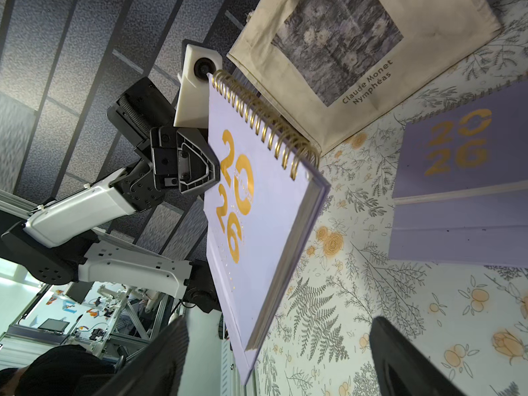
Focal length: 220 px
To bring the tool in line with the back lavender calendar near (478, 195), nudge it right.
Only counting the approach direction, the back lavender calendar is forward of the fingertip plane by 16.8 centimeters.
